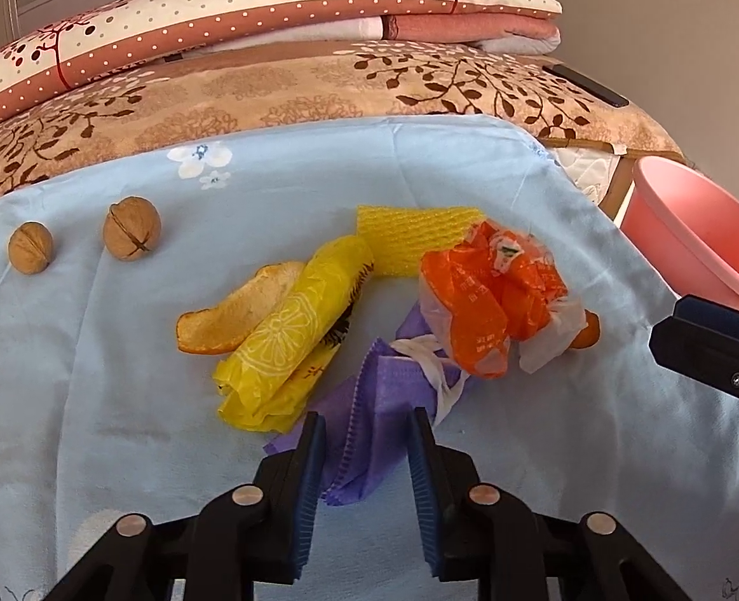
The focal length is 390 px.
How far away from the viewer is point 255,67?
0.400m

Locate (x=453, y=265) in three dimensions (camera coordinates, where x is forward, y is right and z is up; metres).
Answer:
(0.126, 0.027, 0.012)

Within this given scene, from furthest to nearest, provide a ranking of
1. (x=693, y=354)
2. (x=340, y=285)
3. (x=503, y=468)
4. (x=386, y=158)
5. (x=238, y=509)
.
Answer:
(x=386, y=158)
(x=340, y=285)
(x=503, y=468)
(x=693, y=354)
(x=238, y=509)

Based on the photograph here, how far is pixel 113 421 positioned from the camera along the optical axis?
0.424 feet

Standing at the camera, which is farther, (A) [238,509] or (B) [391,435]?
(B) [391,435]

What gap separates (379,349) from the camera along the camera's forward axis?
0.418ft

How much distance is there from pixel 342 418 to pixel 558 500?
0.089m

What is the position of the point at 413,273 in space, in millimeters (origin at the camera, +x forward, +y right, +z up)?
(196, 22, 13)

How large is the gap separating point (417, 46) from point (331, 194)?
435 millimetres

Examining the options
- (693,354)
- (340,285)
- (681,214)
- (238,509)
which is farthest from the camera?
(681,214)

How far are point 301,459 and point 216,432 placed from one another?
62mm

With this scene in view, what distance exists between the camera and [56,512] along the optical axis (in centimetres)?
9.7

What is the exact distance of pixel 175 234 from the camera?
209 mm

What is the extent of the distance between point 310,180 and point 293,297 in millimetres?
135

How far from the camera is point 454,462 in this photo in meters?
0.089

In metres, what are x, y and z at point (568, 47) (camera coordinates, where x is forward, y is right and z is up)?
(1.352, 0.910, 1.177)

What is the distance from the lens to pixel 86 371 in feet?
0.469

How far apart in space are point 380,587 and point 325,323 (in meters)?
0.098

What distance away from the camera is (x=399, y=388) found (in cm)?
12.2

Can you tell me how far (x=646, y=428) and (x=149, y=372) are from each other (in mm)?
228

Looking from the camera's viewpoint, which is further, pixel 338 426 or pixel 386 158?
pixel 386 158

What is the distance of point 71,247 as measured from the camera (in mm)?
196
